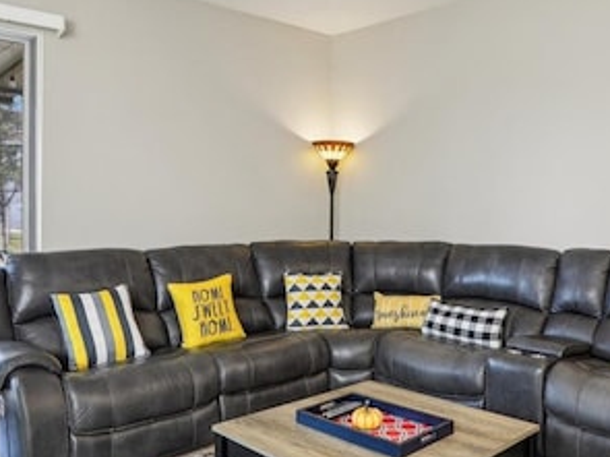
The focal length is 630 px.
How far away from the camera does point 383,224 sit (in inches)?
205

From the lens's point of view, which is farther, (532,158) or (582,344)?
(532,158)

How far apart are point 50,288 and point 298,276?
1.61 meters

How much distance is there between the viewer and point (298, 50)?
537 centimetres

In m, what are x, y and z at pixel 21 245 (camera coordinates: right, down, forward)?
(-1.81, 0.10, 4.17)

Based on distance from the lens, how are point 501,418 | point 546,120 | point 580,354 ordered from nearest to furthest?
point 501,418, point 580,354, point 546,120

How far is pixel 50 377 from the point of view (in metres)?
2.99

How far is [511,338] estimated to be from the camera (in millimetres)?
3502

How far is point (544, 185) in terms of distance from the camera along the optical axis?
4129 mm

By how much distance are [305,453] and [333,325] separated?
6.79ft

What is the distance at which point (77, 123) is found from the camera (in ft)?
13.6

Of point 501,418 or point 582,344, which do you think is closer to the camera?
point 501,418

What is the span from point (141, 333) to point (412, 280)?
1841 mm

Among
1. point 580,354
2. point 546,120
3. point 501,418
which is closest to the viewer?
point 501,418

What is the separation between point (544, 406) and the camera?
3.04m

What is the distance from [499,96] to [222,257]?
7.38 ft

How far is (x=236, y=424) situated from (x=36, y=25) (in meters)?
2.78

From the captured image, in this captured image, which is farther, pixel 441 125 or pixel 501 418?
pixel 441 125

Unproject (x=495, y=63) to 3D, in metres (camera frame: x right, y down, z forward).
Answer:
(1.36, -1.18, 4.38)

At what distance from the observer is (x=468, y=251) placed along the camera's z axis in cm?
423

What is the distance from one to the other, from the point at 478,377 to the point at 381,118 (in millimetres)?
2545

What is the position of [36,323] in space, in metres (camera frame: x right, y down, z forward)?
(-1.44, 0.51, 3.49)

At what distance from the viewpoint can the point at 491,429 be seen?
7.90ft
